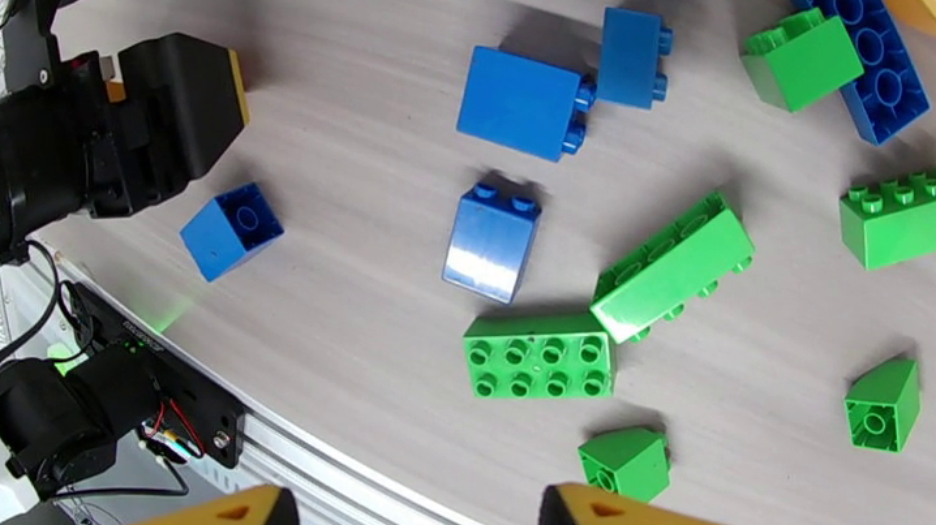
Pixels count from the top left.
In image terms, the vertical direction the small green brick at column 802, row 59 must move to reach the long green brick at column 875, row 227 is down.
to get centred horizontally in the frame, the small green brick at column 802, row 59 needs to go left.
Horizontal side of the fingertips where the long green brick at column 875, row 227 appears: right
